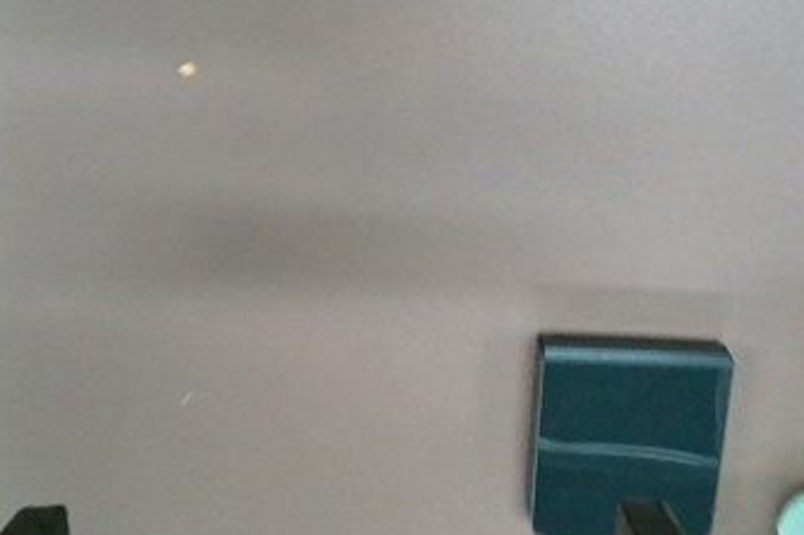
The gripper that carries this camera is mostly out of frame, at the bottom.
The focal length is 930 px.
1. If we only count the gripper's forward direction, how far is the phone at pixel column 632, row 435 from the fingertips in meters?
0.178m
2. To grab the phone at pixel column 632, row 435, do I steer left or right?
right
